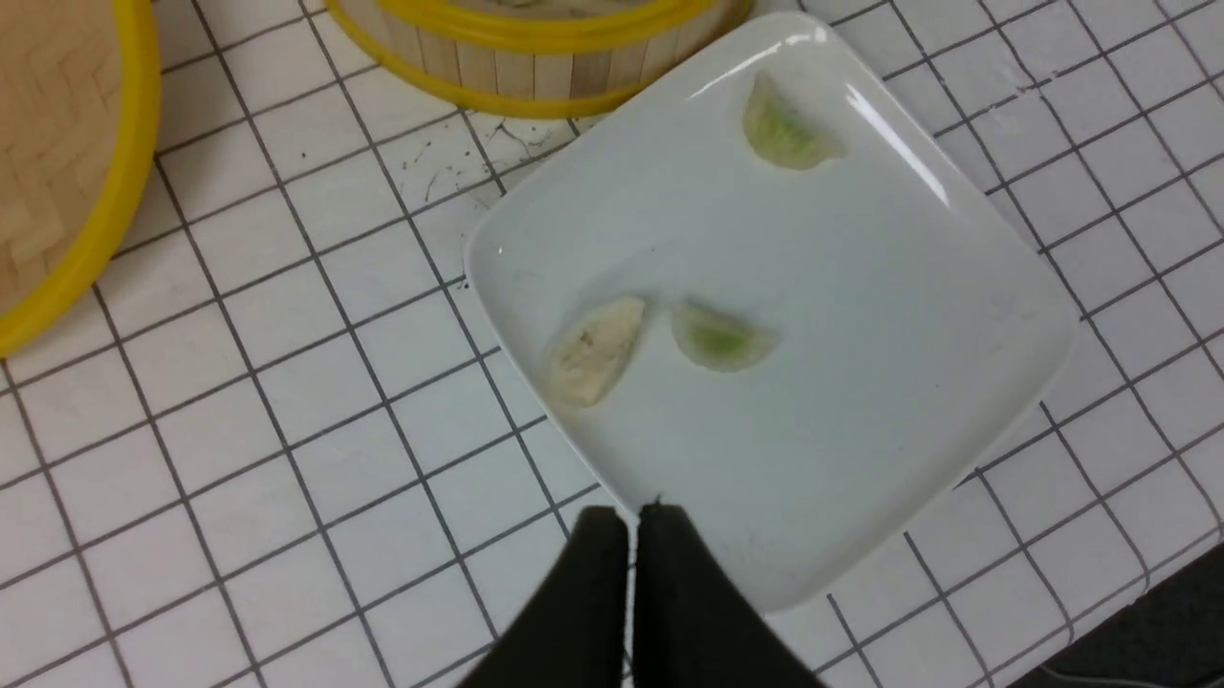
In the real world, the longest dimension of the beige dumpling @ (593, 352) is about 57 millimetres.
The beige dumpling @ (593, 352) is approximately 32 millimetres in width.
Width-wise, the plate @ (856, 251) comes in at 238 millimetres.
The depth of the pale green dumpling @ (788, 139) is 430 millimetres.
